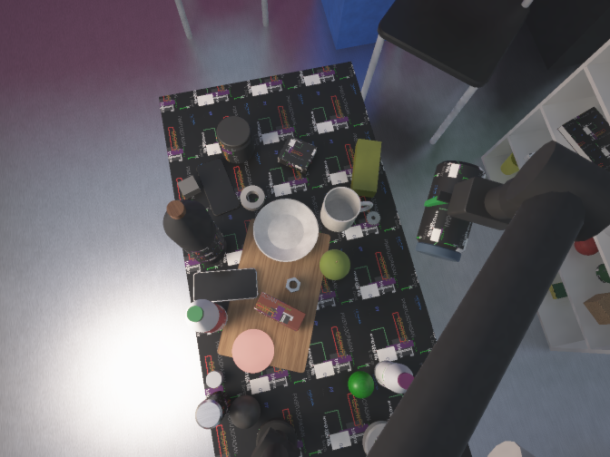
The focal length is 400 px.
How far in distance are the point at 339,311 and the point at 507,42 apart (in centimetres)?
118.5

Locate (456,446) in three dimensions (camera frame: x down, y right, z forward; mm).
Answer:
(147, 102, 274)

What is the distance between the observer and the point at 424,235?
2.116 feet

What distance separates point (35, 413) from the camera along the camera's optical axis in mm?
1479

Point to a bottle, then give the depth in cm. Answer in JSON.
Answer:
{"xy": [194, 230], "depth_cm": 73.1}

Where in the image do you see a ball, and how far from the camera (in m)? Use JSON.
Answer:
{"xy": [360, 384], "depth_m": 0.862}

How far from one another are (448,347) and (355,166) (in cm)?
74.6

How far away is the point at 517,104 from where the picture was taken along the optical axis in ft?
6.303

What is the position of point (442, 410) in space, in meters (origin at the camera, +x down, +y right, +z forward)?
(0.125, 0.094, 0.278)

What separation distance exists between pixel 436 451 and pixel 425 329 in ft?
2.359

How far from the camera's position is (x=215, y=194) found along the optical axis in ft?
3.308

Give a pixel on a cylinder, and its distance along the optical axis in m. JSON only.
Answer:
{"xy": [214, 379], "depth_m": 0.875}

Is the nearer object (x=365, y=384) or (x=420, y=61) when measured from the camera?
(x=365, y=384)

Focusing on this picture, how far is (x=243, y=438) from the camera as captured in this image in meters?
0.874

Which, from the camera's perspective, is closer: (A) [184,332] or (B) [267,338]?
(B) [267,338]

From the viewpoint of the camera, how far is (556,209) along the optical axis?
349 millimetres

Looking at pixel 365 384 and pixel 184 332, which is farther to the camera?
pixel 184 332

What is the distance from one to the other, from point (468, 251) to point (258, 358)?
1156 millimetres

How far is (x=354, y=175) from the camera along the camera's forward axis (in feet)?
3.290

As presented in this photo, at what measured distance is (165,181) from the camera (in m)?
1.742
